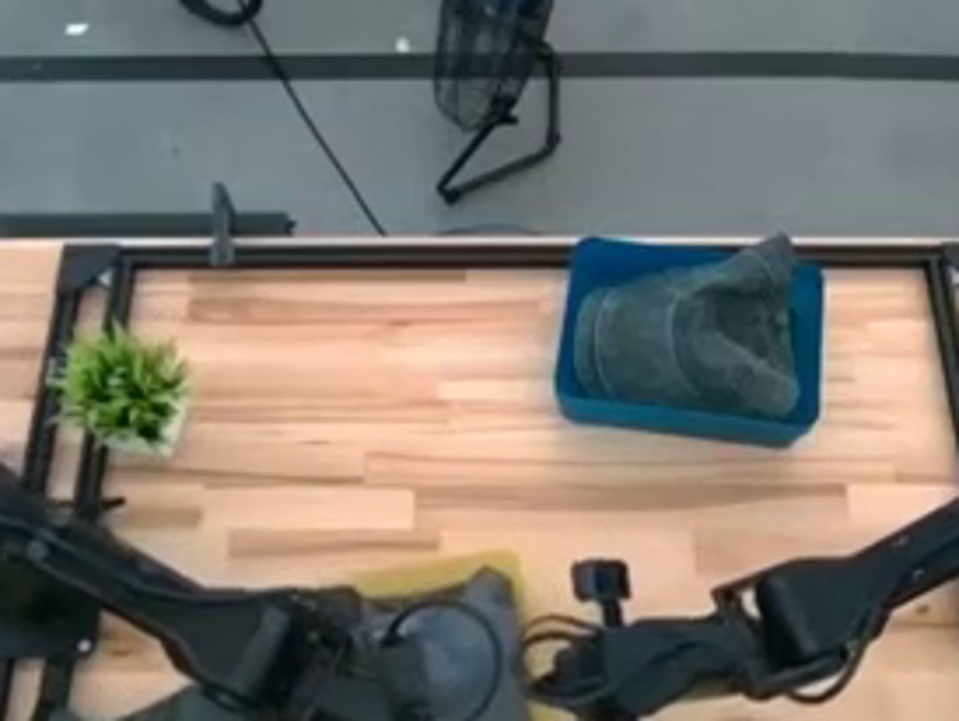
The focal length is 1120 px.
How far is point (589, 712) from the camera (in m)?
0.792
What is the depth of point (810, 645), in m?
0.748
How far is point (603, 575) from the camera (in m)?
0.870
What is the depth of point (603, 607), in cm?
88.5
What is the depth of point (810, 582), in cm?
75.5
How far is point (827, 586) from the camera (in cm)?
74.8
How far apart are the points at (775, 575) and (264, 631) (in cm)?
34.6
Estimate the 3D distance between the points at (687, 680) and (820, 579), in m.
0.116
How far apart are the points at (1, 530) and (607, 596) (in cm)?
43.5
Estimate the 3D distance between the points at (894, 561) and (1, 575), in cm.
67.1
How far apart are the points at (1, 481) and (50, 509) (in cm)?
3.2
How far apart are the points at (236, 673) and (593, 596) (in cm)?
28.5
